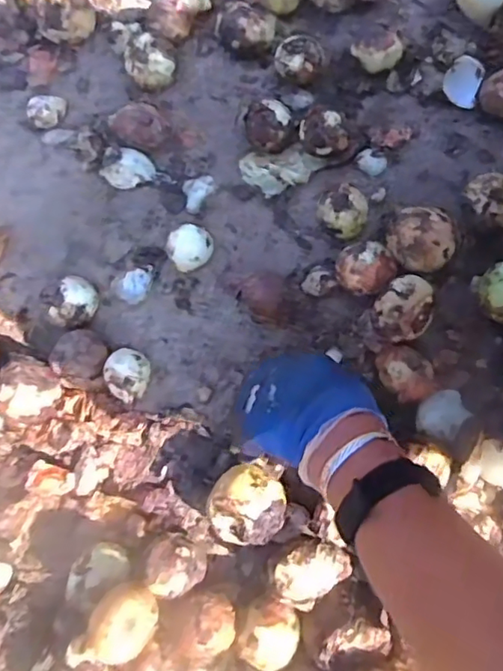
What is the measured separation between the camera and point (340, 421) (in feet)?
1.322

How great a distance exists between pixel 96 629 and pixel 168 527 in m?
0.096

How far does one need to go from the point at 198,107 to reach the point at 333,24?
7.96 inches

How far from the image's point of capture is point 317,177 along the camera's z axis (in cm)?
62.4

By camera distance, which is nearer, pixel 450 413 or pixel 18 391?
pixel 450 413

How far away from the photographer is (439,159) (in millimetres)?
597

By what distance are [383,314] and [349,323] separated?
6.8cm

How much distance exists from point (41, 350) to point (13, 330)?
0.043 metres

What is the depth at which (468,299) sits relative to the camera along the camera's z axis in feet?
1.792

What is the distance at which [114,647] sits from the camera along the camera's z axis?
0.493 metres

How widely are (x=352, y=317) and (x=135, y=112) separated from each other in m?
0.342

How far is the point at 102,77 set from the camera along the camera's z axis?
29.24 inches

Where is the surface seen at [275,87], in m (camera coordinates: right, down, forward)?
(0.036, -0.310, 0.675)

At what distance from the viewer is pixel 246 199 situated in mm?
642

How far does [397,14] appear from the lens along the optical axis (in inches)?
25.95

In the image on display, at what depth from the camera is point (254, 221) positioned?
0.637 meters

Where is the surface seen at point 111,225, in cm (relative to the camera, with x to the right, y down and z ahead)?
(-14.9, -13.1, 67.6)

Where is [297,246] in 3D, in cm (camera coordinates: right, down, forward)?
(5.8, -10.3, 61.5)

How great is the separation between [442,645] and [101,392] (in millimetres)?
447

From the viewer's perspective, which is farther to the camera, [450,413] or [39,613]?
[39,613]
